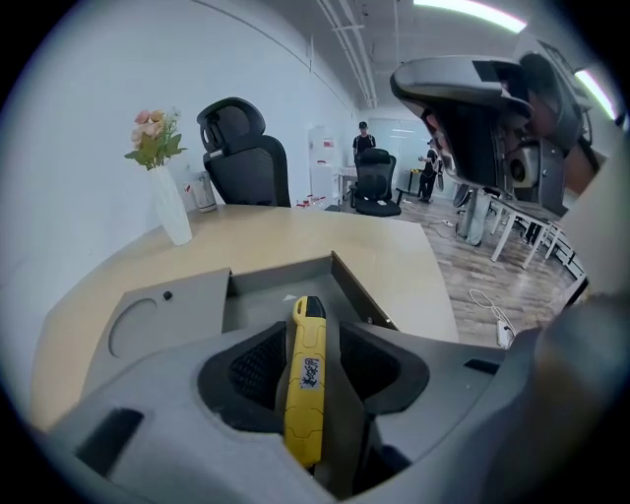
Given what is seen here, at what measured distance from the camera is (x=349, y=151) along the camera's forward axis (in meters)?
3.14

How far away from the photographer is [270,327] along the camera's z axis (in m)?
0.09

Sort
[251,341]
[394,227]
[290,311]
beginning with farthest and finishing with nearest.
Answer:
1. [394,227]
2. [290,311]
3. [251,341]

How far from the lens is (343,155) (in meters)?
2.71

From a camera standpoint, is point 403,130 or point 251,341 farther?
point 403,130

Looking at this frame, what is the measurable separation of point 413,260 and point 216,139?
71.4 centimetres

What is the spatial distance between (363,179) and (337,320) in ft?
6.24

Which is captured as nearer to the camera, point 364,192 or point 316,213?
point 316,213

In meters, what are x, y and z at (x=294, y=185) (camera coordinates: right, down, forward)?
(-0.199, -0.670, 1.478)

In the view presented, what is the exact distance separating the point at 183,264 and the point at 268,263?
0.644 ft

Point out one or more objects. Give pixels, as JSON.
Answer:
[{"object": "knife", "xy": [306, 380]}]

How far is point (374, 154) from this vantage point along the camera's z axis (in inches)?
59.86

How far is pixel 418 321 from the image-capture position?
0.463ft

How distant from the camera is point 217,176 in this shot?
60.1 cm

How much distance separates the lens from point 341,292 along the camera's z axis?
7.26 inches

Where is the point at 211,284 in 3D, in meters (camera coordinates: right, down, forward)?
(-0.112, 0.039, 0.141)

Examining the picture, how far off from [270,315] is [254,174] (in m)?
0.52

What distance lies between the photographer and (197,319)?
0.345ft
